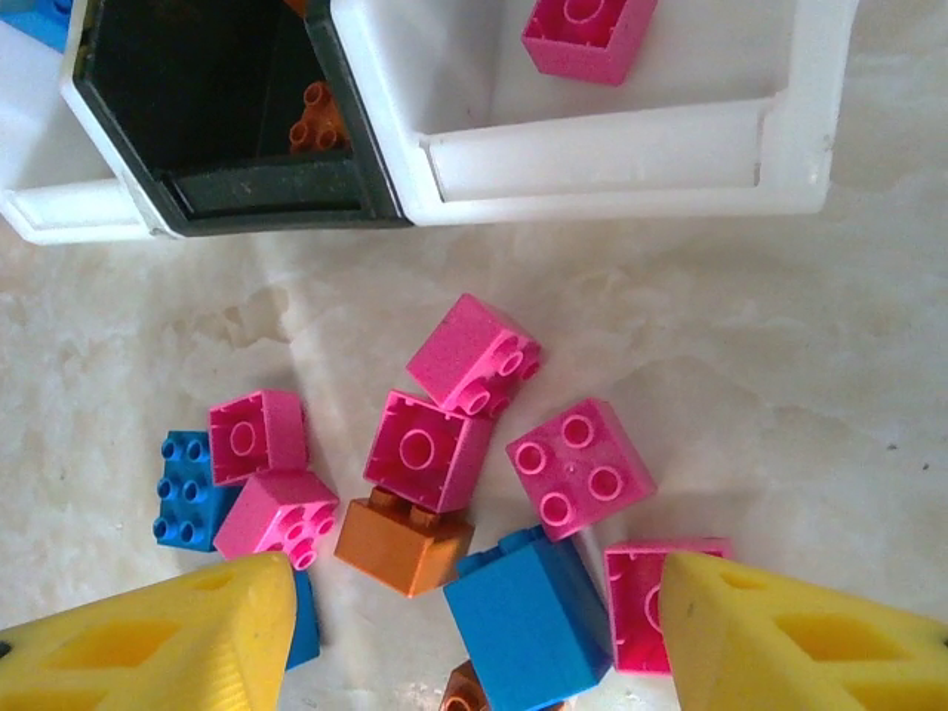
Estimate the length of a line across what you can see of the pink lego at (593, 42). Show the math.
Physical span ≈ 3.9 cm
Edge pixels: (523, 42), (642, 42)
Apparent span = 642 − 523 = 119 px
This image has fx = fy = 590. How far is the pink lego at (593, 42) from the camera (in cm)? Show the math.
Depth = focal length × physical span / apparent span = 590 × 3.9 / 119 = 19.3 cm
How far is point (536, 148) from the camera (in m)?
0.161
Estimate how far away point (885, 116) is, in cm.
16.2
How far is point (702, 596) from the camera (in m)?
0.078
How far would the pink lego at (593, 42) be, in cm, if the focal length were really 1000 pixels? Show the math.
Depth = focal length × physical span / apparent span = 1000 × 3.9 / 119 = 32.8 cm
